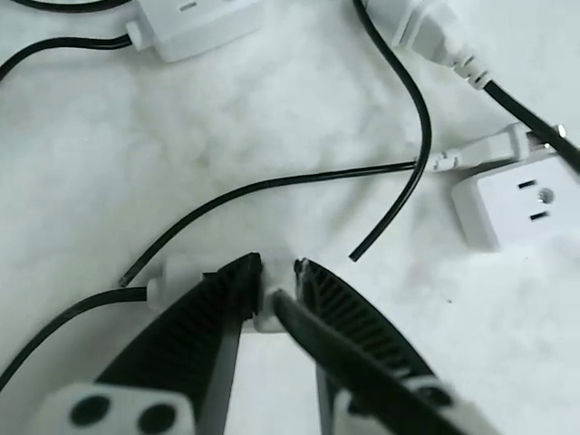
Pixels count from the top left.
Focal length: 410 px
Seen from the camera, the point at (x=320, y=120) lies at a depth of 18 cm.
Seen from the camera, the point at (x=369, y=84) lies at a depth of 18 cm.
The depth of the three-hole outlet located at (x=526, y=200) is 15 cm.
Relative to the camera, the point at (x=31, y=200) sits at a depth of 17 cm.
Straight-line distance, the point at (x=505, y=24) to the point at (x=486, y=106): 4 cm.
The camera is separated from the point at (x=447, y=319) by 16 cm.
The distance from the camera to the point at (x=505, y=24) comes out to 18 cm.
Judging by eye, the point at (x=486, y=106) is 17 cm from the camera.
